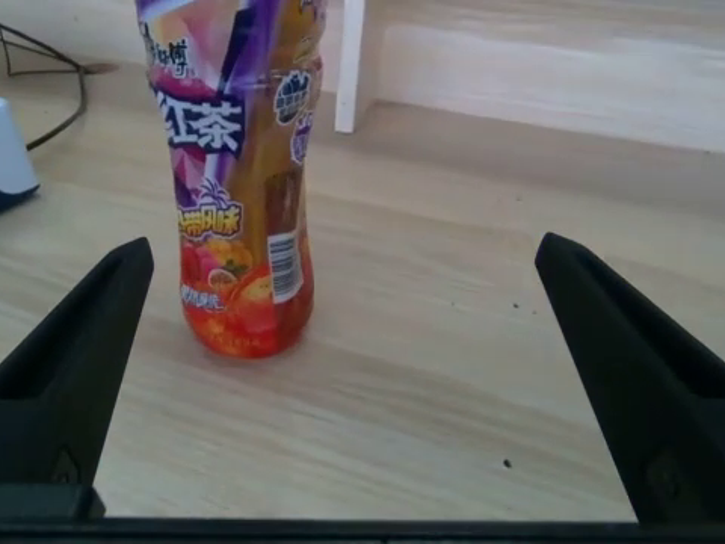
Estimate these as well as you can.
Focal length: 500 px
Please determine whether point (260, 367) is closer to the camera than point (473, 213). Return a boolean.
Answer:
true
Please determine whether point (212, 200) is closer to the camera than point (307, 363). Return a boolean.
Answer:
true
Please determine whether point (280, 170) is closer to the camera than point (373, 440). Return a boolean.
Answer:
true
